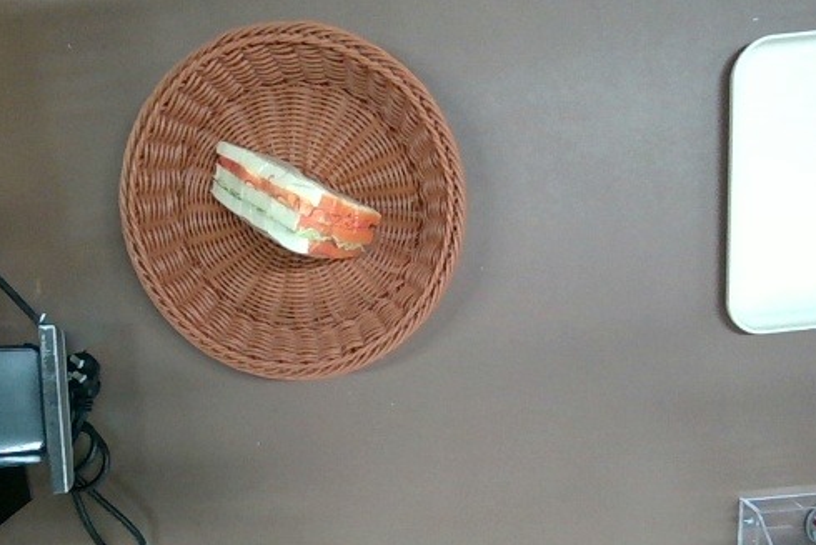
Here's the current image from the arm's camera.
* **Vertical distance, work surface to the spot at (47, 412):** 0.072 m
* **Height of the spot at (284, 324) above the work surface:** 0.017 m
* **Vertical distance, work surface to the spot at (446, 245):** 0.055 m
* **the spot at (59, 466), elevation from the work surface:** 0.074 m
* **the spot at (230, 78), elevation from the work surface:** 0.032 m
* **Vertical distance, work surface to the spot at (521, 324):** 0.000 m
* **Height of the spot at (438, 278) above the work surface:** 0.054 m
